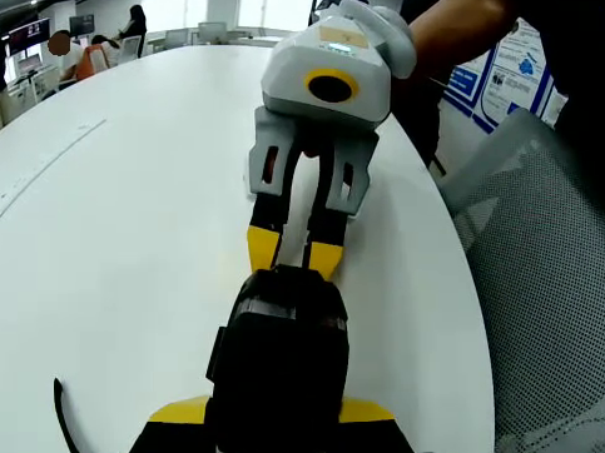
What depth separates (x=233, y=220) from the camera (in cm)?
23.5

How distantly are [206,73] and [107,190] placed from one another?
1.987 feet

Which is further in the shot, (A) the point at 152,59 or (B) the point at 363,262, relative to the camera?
(A) the point at 152,59

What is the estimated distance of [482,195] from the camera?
32.0 centimetres

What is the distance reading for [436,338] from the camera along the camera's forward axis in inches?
7.08

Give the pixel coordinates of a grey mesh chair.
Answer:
[561,313]

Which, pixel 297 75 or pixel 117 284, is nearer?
pixel 297 75

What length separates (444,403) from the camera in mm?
141

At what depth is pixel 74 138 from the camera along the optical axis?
0.349 metres

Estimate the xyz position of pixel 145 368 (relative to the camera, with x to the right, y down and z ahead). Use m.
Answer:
(-0.101, 0.088, 0.131)

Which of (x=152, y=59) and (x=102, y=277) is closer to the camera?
(x=102, y=277)

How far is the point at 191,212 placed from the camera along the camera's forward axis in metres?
0.236

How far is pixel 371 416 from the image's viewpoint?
0.250 ft

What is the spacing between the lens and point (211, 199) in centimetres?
25.1

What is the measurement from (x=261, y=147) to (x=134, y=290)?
0.464ft

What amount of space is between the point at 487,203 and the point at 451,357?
0.240 meters

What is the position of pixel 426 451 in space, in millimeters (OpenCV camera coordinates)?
(89, 144, 115)

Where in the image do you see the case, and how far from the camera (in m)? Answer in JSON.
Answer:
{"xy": [281, 358], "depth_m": 0.075}

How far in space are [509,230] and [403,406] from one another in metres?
0.251
